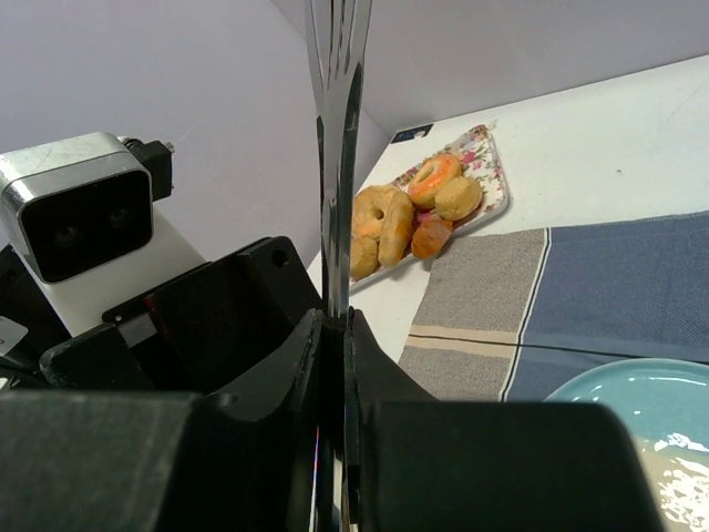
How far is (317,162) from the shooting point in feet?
2.88

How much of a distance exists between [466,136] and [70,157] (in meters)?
0.65

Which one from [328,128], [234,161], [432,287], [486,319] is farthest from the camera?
[234,161]

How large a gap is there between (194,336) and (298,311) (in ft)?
0.14

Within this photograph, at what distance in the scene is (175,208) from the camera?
0.74 meters

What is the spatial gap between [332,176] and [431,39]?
673mm

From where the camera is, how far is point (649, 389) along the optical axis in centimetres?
32.5

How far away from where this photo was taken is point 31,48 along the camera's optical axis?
0.60 m

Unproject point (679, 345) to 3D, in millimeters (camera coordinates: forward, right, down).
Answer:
(333, 252, 56)

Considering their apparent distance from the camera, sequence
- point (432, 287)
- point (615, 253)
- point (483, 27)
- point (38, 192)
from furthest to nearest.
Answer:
point (483, 27)
point (432, 287)
point (615, 253)
point (38, 192)

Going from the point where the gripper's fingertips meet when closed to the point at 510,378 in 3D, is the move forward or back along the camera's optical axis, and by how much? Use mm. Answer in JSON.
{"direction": "forward", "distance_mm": 265}

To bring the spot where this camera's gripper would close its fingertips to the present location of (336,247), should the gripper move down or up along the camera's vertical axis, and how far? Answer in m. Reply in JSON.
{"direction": "up", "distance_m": 0.023}

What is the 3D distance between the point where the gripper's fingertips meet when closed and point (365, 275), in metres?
0.52

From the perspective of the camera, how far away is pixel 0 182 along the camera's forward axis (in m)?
0.13

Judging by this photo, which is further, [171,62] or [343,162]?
[171,62]

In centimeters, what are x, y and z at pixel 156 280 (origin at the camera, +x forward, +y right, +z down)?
(18.1, -8.3, 0.4)

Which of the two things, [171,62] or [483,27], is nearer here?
[483,27]

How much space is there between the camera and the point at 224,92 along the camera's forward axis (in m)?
0.76

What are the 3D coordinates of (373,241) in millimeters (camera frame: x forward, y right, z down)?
(676, 29, -49)

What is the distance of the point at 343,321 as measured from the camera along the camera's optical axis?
0.408 ft

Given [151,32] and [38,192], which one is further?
[151,32]

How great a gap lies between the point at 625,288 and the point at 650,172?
0.475ft

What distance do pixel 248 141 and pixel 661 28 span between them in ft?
2.05

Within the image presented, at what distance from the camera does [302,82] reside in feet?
2.77

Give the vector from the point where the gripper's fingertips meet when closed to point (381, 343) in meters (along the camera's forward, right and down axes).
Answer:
(-0.039, 0.013, 0.001)

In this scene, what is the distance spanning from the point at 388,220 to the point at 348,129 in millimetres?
543

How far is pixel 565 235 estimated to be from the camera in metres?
0.47
